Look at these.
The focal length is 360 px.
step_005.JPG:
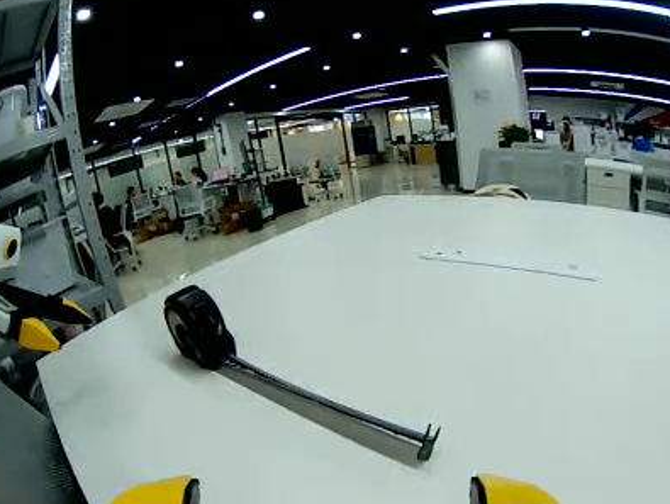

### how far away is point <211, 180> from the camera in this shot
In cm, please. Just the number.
564.2

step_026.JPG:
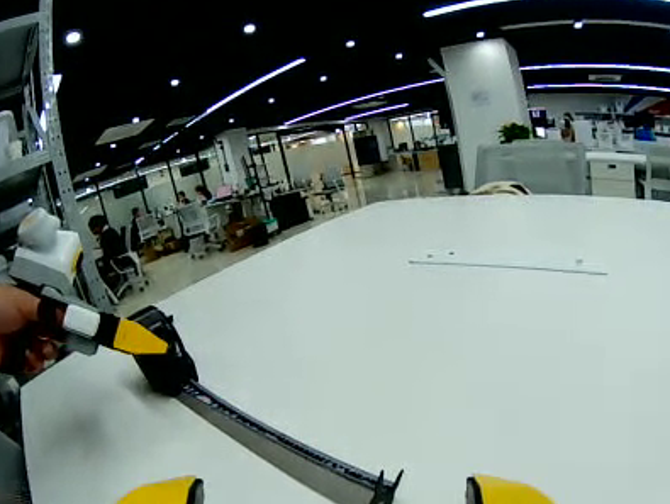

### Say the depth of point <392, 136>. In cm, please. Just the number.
584.7

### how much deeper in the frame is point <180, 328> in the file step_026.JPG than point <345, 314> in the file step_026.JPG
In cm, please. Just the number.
7.9

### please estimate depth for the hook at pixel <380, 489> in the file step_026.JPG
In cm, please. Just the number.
15.4

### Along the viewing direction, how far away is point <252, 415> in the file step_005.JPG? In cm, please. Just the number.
28.1

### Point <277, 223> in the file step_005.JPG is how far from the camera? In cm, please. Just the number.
483.3

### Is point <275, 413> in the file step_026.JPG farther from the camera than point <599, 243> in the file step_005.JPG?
no

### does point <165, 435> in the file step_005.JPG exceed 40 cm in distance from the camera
no

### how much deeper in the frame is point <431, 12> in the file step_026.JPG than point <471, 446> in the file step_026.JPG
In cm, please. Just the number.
337.9

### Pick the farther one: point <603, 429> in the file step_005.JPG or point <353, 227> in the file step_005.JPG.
point <353, 227> in the file step_005.JPG

